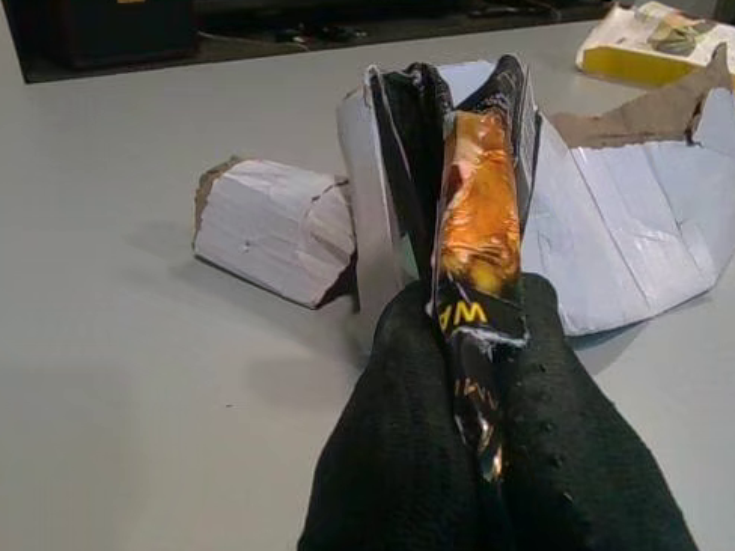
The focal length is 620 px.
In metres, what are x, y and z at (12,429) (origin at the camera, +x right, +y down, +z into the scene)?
(-0.099, 0.043, 0.177)

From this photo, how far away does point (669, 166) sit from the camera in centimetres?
25.2

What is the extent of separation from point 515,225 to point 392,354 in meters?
0.02

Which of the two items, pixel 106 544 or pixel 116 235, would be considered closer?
pixel 106 544

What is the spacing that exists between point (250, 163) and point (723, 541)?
0.21m

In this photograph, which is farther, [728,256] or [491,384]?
[728,256]

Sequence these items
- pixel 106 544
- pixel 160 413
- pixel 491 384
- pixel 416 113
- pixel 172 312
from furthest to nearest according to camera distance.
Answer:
pixel 172 312 → pixel 160 413 → pixel 106 544 → pixel 416 113 → pixel 491 384

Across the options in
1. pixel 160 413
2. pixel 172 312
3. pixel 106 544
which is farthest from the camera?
pixel 172 312

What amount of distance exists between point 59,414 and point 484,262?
155mm

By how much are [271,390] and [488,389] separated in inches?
5.39

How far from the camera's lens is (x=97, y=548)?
14.5cm

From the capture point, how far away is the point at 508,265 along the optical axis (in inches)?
2.94

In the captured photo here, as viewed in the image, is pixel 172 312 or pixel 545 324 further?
pixel 172 312

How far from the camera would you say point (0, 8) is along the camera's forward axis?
2.723 ft

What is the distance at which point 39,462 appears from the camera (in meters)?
0.17

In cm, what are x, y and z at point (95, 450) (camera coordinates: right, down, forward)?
(-7.3, 4.8, 17.1)

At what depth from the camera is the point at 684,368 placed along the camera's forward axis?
0.669 ft

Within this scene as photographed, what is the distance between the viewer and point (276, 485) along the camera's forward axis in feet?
0.53

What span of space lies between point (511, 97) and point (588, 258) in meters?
0.12

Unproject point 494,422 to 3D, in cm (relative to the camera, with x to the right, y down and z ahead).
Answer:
(1.3, 1.5, 6.3)

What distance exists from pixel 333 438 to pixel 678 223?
0.23m

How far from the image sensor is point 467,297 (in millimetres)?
71

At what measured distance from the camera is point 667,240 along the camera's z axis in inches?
9.58
